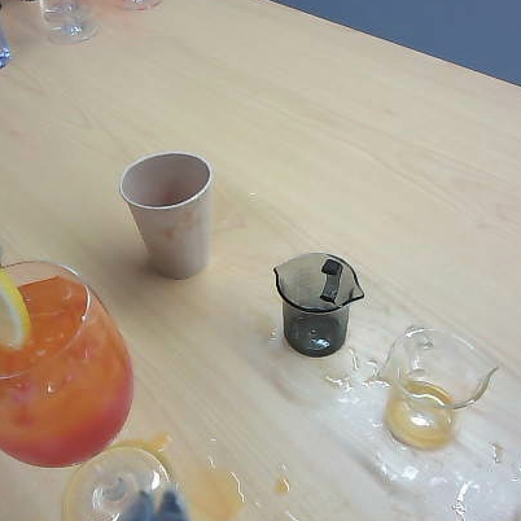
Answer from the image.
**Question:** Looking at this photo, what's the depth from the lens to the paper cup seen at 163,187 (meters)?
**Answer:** Approx. 0.513 meters

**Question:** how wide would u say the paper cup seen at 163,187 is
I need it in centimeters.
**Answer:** Approx. 6.4 centimeters

